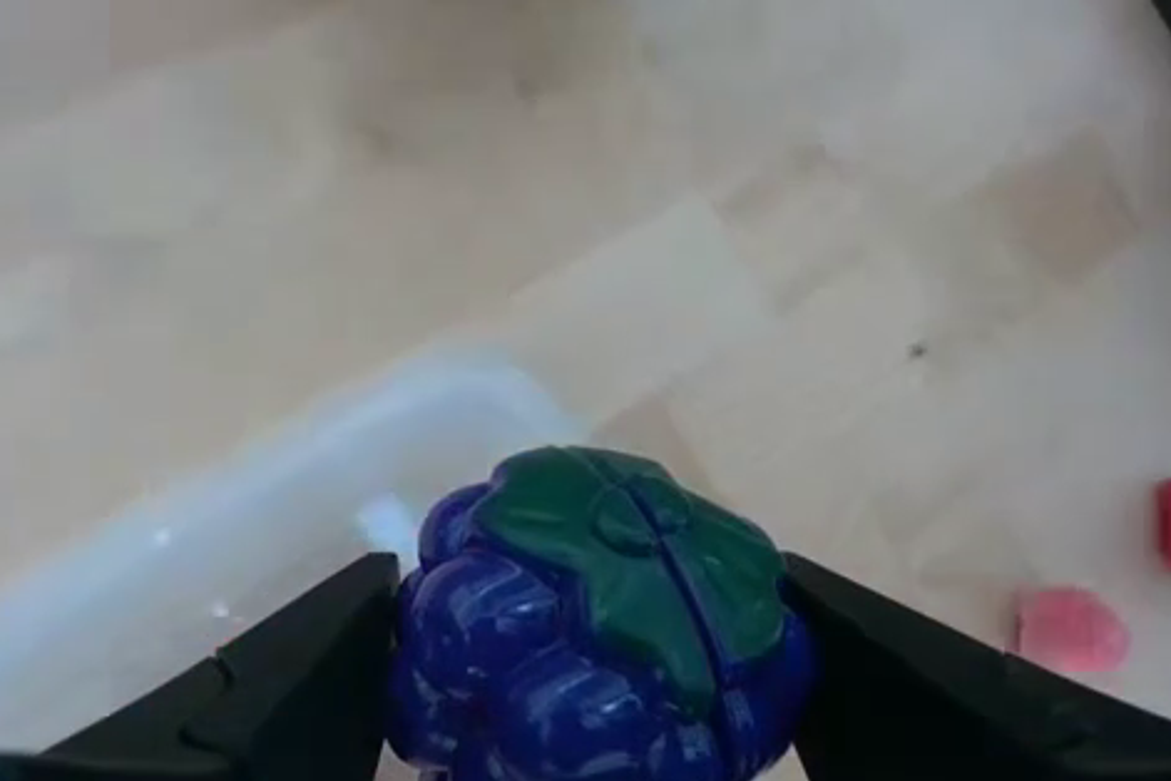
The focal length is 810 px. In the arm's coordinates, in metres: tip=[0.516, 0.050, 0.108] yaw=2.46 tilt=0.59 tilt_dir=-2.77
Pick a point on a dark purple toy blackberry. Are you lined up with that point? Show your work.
Dark purple toy blackberry: pixel (597, 660)
Going straight down, the gripper lands at: (588, 594)
Error right in the image: about -0.012 m
Error up in the image: about -0.006 m
Image right, in the arm's axes = (cos(yaw), sin(yaw)) = (cos(2.46), sin(2.46)) = (-0.777, 0.630)
Image up, in the arm's axes = (-sin(yaw), cos(yaw)) = (-0.630, -0.777)
Move = error right * image right + error up * image up = -0.012 * (-0.777, 0.630) + (-0.006) * (-0.630, -0.777) = (0.013, -0.003) m
New position = tip + move = (0.516, 0.050) + (0.013, -0.003) = (0.529, 0.047) m
Distance to move = sqrt(0.013^2 + (-0.003)^2) = 0.013 m
Lined up (within 0.02 m)? 0.013 < 0.02, so yes
